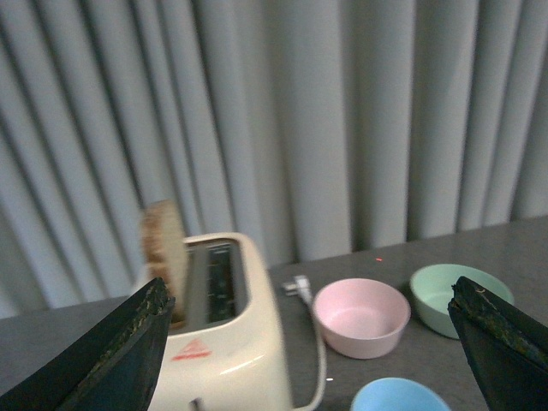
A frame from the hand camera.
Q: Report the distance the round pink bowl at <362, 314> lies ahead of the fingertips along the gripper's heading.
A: 25.7 centimetres.
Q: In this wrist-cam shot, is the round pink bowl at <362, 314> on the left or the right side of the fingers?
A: Right.
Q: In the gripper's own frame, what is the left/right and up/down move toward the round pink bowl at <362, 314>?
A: Right by 11.4 centimetres / down by 28.9 centimetres.
